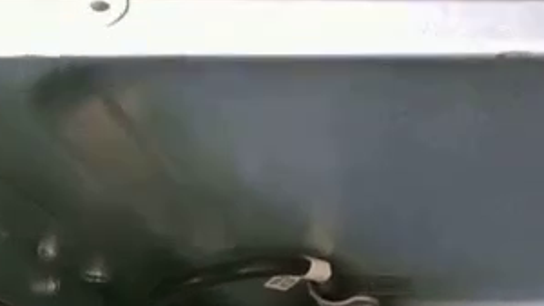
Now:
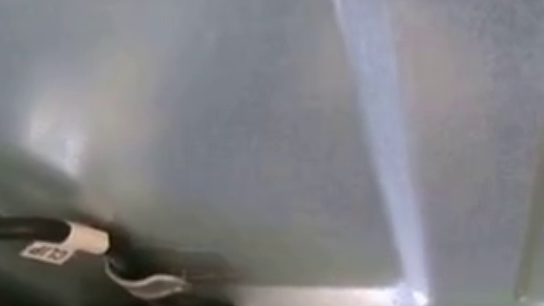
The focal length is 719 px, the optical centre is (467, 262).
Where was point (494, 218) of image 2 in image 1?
out of view
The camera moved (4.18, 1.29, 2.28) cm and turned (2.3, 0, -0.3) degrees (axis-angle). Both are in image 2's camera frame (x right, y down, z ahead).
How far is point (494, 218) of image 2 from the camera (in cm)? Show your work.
Same point in image 1: out of view, so can't triangulate
Depth by eye ≈ 12.9 cm
